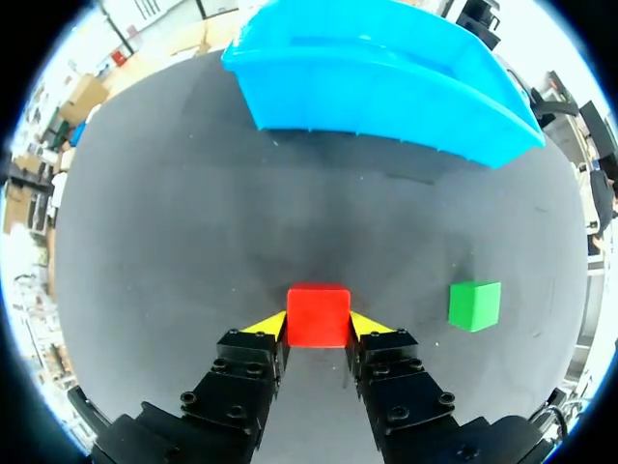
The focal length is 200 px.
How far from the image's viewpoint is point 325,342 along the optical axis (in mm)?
88

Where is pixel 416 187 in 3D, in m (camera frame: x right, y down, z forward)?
(0.070, -0.035, 0.130)

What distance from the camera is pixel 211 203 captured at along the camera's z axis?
0.404 ft

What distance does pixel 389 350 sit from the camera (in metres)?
0.064

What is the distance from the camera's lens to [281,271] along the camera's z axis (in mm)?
120

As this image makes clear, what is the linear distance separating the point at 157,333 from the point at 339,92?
208mm

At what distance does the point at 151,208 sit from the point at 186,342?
4.17 inches

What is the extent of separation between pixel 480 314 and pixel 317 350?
10.9 centimetres

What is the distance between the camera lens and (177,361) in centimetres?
10.7

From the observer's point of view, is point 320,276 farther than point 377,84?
Yes

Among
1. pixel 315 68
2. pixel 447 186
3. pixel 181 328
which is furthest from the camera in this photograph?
pixel 447 186

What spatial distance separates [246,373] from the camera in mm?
63

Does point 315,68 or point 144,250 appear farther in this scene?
point 144,250

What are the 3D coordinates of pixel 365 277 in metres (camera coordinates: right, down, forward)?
(0.029, 0.025, 0.121)

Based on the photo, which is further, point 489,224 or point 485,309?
point 489,224

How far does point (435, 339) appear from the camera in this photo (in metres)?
0.117

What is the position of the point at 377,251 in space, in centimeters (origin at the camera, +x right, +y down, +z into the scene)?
(3.7, 1.0, 12.3)

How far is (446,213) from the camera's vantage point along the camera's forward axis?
12.9 centimetres

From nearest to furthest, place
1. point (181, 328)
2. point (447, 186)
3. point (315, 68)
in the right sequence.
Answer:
point (315, 68), point (181, 328), point (447, 186)

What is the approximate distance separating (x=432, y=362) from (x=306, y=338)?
10.6cm

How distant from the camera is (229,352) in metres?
0.068

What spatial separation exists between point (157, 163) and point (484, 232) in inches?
11.06

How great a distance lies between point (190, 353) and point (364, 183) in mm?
173
